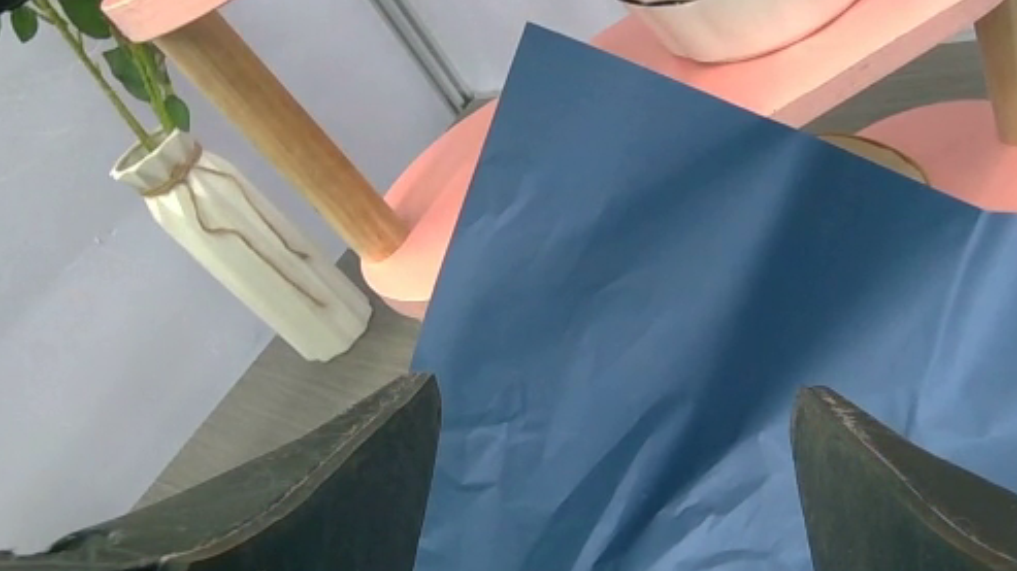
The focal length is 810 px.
1. I need to know whether the vase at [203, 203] is narrow enough for fingers that open to 1 inch. Is it?
no
2. Without touching the camera, which way should the vase be moved sideways so that it's centred horizontally in the frame?
right
